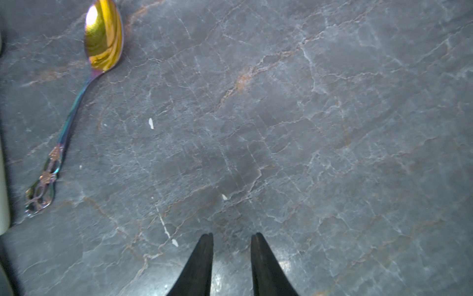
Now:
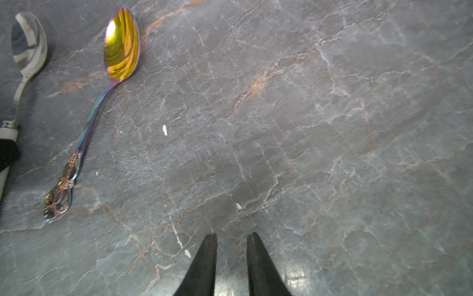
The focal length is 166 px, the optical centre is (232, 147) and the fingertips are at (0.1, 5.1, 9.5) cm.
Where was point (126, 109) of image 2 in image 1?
[110, 101]
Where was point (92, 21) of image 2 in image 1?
[70, 5]
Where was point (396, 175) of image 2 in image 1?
[365, 167]
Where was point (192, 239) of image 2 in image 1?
[179, 229]
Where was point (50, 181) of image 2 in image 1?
[29, 175]
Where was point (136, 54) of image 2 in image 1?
[120, 44]
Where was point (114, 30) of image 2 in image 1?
[96, 17]
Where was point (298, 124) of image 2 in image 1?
[281, 120]
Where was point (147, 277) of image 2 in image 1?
[135, 266]
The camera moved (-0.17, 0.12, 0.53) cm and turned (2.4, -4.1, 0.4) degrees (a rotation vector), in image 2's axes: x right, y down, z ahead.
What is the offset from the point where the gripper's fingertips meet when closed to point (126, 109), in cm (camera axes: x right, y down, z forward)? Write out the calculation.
Same point in image 1: (110, 101)
Lens distortion: small
With the camera's turn undone = (110, 101) rotated by (-2.4, 4.1, -0.4) degrees = (128, 111)
Shift in x = 128 − 126 = 2 px, too small to triangulate
Depth ≈ 14.3 cm
Right of the camera ≈ -9.1 cm
Down from the camera ≈ -3.1 cm
From the fingertips = (right, down, depth) − fingertips = (-9.1, -3.1, 14.3) − (0.1, 5.1, 9.5) = (-9.2, -8.2, 4.8) cm
If I closed now, would that point be between the fingertips? no
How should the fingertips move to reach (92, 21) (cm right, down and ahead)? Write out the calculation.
Same point in image 1: (70, 5)
Lens distortion: small
With the camera's turn undone = (70, 5) rotated by (-2.4, 4.1, -0.4) degrees = (95, 26)
Shift in y = 26 − 21 = 5 px, too small to triangulate
Depth ≈ 16.1 cm
Right of the camera ≈ -13.6 cm
Down from the camera ≈ -11.5 cm
From the fingertips = (right, down, depth) − fingertips = (-13.6, -11.5, 16.1) − (0.1, 5.1, 9.5) = (-13.7, -16.6, 6.6) cm
If I closed now, would that point be between the fingertips? no
